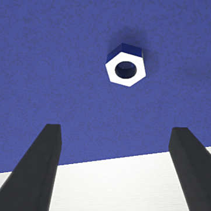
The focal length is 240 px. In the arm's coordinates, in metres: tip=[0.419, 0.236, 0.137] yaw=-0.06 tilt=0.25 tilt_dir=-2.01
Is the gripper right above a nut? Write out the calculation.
Nut: at (125, 73)
Going straight down, the gripper lands at: (121, 58)
Error right in the image ~ 0.005 m
Error up in the image ~ -0.018 m
Image right, in the arm's axes = (cos(yaw), sin(yaw)) = (cos(-0.06), sin(-0.06)) = (0.998, -0.060)
Image up, in the arm's axes = (-sin(yaw), cos(yaw)) = (0.060, 0.998)
Move = error right * image right + error up * image up = 0.005 * (0.998, -0.060) + (-0.018) * (0.060, 0.998) = (0.004, -0.018) m
Target = tip + move = (0.419, 0.236) + (0.004, -0.018) = (0.423, 0.218) m
Length of the move = sqrt(0.004**2 + (-0.018)**2) = 0.018 m
Lined up (within 0.02 m)? 0.018 < 0.02, so yes
